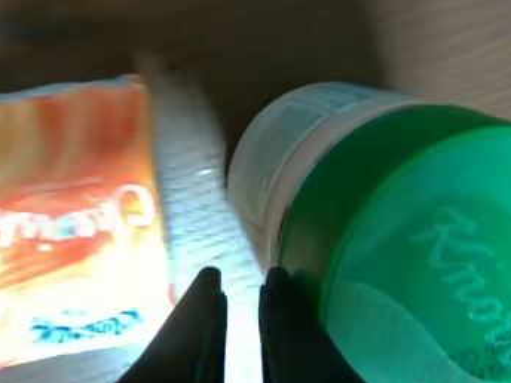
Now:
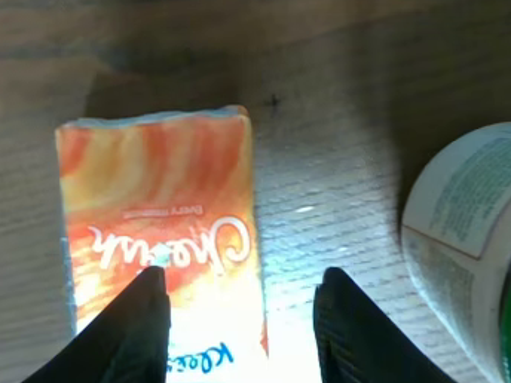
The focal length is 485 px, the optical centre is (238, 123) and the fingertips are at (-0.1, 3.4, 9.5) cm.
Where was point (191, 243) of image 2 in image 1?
[94, 213]
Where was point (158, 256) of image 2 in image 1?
[61, 228]
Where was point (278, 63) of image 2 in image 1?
[176, 30]
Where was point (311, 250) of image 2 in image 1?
[213, 210]
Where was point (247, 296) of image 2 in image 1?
[152, 259]
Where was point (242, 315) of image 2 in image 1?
[147, 278]
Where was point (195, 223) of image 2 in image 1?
[96, 193]
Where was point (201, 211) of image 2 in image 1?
[101, 181]
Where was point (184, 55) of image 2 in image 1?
[77, 24]
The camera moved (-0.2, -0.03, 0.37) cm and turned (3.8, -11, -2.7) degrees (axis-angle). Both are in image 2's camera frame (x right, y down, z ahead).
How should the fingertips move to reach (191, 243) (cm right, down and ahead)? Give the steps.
Same point in image 1: (94, 213)
Lens distortion: small
Corrected for the turn = (94, 213) rotated by (-3.8, 11, 2.7) degrees = (185, 238)
Shift in x = 185 - 191 = -6 px, too small to triangulate
Depth by eye ≈ 12.3 cm
Right of the camera = (x - centre x) × depth / focal length = (191 - 238) × 12.3 / 485 = -1.2 cm
Down from the camera = (y - centre y) × depth / focal length = (243 - 123) × 12.3 / 485 = 3.0 cm
Offset = (right, down, depth) - fingertips = (-1.2, 3.0, 12.3) - (-0.1, 3.4, 9.5) = (-1.1, -0.4, 2.8) cm
Between the fingers? no
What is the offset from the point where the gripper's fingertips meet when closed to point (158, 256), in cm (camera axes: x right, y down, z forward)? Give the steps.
Same point in image 1: (61, 228)
Lens distortion: small
Corrected for the turn = (61, 228) rotated by (-3.8, 11, 2.7) degrees = (154, 250)
Shift in y = 250 - 256 = -6 px, too small to triangulate
Depth by eye ≈ 12.3 cm
Right of the camera = (x - centre x) × depth / focal length = (158 - 238) × 12.3 / 485 = -2.0 cm
Down from the camera = (y - centre y) × depth / focal length = (256 - 123) × 12.3 / 485 = 3.4 cm
Offset = (right, down, depth) - fingertips = (-2.0, 3.4, 12.3) - (-0.1, 3.4, 9.5) = (-1.9, 0.0, 2.8) cm
Between the fingers? no
